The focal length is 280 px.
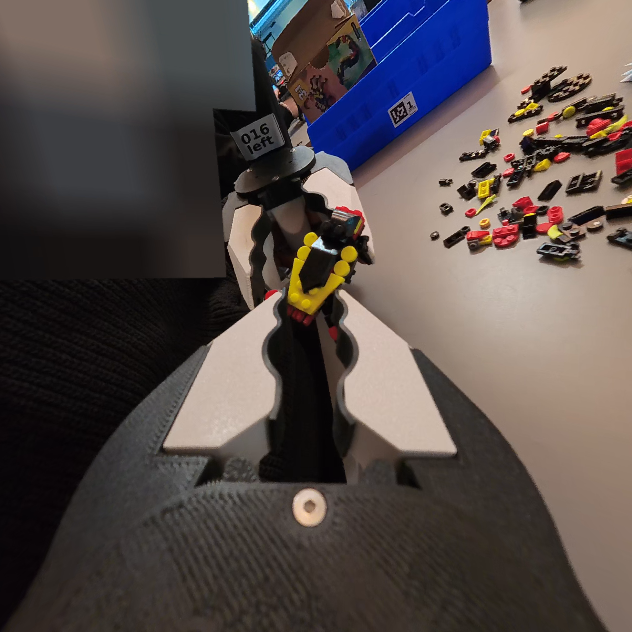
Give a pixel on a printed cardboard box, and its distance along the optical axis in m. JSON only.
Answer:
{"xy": [320, 64], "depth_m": 0.465}

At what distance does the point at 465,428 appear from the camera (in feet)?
0.23

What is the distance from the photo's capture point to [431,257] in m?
0.26

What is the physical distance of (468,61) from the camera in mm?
407

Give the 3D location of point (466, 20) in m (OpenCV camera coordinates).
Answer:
(0.201, -0.394, 0.374)

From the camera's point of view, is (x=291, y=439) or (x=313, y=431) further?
(x=313, y=431)

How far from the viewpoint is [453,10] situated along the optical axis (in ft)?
1.20

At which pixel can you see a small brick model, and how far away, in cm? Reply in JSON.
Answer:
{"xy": [320, 271], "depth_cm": 14.2}

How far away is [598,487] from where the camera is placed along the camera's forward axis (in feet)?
0.39

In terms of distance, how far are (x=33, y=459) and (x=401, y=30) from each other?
2.530 feet

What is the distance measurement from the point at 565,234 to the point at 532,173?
9.0 centimetres

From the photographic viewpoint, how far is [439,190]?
12.20 inches

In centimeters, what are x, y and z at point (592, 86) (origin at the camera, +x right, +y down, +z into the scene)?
(25.4, -21.0, 26.0)

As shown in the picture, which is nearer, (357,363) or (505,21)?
(357,363)

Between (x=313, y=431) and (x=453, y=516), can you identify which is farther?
(x=313, y=431)

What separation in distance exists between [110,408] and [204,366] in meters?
0.10

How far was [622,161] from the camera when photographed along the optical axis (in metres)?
0.19

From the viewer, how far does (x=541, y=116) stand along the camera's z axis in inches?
11.04

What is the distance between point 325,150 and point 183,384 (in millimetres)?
497
